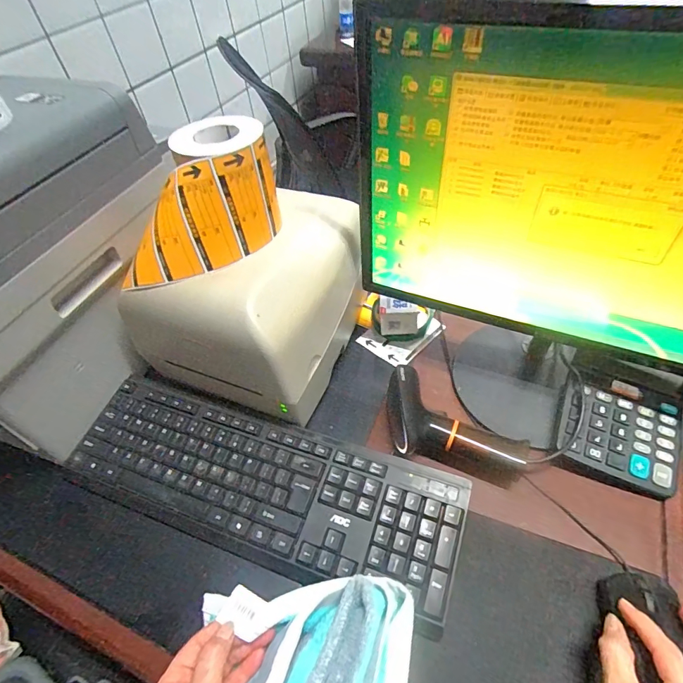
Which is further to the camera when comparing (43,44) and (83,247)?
(43,44)

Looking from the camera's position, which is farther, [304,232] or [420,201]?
[304,232]

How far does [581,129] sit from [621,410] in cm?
29.7

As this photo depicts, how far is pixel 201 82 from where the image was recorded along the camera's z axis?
1.111m

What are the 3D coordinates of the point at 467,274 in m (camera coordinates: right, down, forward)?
(0.133, -0.071, 0.441)

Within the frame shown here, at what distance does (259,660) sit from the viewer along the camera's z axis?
1.094ft

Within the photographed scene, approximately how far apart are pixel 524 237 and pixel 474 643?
0.355 metres

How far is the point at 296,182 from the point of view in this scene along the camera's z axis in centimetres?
113.7

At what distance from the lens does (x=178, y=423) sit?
0.483 meters

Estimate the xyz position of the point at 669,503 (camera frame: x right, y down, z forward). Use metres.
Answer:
(0.323, 0.160, 0.413)

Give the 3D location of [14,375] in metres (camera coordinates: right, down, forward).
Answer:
(-0.299, 0.031, 0.383)

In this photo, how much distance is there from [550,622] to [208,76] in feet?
4.384

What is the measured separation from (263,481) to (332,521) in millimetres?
82

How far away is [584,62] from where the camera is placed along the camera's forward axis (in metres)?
0.277

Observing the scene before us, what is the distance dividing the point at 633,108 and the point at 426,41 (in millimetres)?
149

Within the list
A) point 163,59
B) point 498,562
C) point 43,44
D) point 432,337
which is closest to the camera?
point 498,562

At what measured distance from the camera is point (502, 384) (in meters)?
0.512

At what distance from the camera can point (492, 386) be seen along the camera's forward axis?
51.2 cm

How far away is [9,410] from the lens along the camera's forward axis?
15.67 inches

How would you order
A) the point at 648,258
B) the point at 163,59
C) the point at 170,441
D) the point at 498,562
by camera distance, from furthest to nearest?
the point at 163,59 > the point at 170,441 > the point at 498,562 > the point at 648,258

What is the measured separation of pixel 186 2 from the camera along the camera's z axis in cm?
100.3

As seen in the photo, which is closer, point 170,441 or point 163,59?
point 170,441

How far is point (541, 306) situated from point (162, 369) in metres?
0.426
